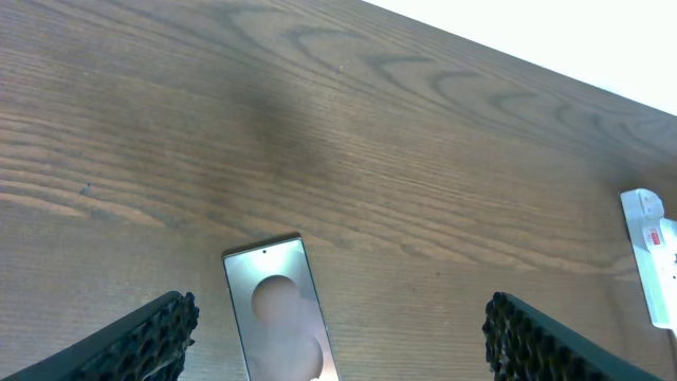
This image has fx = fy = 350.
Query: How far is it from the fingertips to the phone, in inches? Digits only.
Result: 9.3
